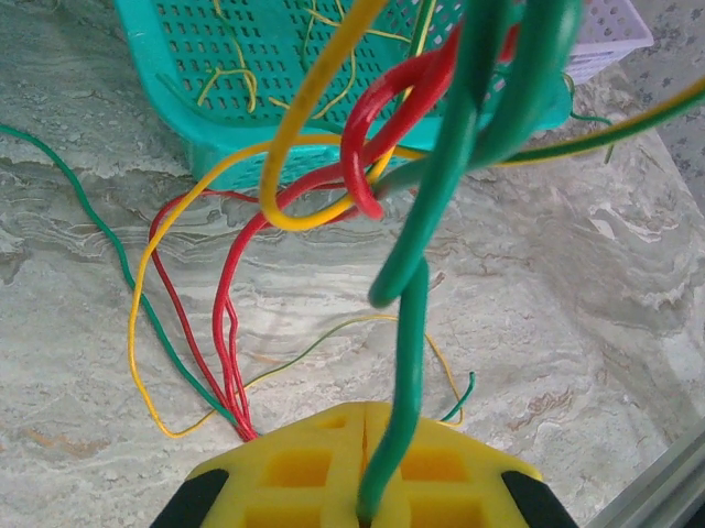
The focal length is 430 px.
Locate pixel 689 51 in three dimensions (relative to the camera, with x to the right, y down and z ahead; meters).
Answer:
(0.463, -0.299, 0.598)

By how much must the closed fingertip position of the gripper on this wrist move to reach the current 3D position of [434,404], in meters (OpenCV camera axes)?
(0.049, 0.056, 0.188)

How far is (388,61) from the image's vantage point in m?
0.37

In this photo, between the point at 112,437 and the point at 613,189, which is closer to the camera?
the point at 112,437

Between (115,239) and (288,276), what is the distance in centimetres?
9.6

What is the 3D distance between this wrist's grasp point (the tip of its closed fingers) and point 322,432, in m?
0.02

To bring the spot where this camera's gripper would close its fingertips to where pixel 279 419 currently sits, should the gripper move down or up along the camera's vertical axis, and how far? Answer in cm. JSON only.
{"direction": "down", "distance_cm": 4.9}

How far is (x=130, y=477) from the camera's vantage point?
0.642 ft

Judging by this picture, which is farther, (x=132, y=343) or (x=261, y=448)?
(x=132, y=343)

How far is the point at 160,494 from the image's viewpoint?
0.20 meters

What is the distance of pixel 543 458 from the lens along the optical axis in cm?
30.5

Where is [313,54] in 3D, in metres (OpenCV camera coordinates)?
(-0.034, -0.163, 0.333)

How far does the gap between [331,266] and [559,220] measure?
250 mm

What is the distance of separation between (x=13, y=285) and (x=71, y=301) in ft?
0.08

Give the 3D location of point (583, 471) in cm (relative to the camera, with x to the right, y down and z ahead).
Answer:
(16.7, 15.4, 31.7)

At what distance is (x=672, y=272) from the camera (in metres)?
0.47

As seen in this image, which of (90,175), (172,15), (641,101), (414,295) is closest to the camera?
(414,295)

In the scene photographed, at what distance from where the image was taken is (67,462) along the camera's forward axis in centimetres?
18.8

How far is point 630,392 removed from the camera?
14.65 inches

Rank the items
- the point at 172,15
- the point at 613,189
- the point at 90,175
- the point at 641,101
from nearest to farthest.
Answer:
the point at 90,175
the point at 172,15
the point at 613,189
the point at 641,101

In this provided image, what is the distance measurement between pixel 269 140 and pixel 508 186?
285 mm

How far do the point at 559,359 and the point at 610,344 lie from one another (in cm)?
7.3

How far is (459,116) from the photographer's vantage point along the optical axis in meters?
0.04

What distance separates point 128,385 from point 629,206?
51.2 cm

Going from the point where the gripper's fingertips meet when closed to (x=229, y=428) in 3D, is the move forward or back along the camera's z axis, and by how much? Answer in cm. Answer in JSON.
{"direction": "forward", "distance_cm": 12.9}

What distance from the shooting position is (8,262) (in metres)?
0.20

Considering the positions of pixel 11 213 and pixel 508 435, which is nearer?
pixel 11 213
